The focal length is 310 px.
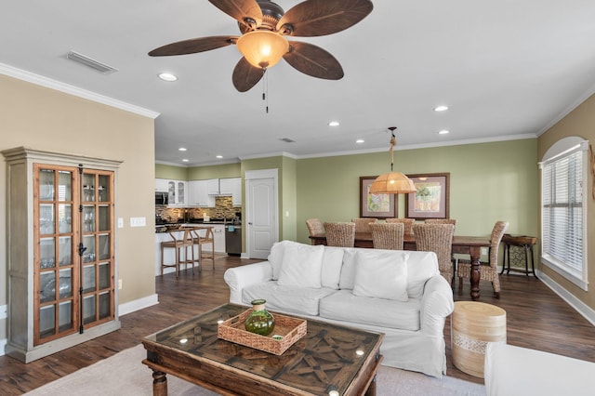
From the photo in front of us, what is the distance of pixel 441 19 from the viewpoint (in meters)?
2.14

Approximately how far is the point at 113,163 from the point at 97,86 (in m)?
0.80

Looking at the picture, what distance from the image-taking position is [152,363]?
189 cm

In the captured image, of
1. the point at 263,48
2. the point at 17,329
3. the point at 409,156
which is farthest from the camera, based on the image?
the point at 409,156

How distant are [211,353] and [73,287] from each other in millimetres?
2122

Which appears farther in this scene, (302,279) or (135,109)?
(135,109)

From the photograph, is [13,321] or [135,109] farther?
[135,109]

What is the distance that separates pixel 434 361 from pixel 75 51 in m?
3.71

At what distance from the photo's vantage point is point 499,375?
1.47 m

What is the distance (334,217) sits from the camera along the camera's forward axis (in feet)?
24.5

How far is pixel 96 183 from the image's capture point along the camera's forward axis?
129 inches

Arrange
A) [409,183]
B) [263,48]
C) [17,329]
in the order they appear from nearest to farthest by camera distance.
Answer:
[263,48] → [17,329] → [409,183]

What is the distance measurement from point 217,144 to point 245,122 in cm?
182

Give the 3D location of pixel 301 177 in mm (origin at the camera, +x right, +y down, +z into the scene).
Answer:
(106, -529, 7895)

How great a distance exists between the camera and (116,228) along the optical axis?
3.40m

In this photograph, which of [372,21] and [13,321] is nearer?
[372,21]

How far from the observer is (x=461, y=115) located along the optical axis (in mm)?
4461

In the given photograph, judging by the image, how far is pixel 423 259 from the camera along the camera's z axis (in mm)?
2936

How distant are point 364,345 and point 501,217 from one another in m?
5.32

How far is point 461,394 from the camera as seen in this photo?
2135mm

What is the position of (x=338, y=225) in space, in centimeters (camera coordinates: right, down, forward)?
(62, 41, 466)

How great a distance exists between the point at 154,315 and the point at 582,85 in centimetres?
545

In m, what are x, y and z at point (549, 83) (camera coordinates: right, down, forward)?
(2.64, -1.20, 3.27)
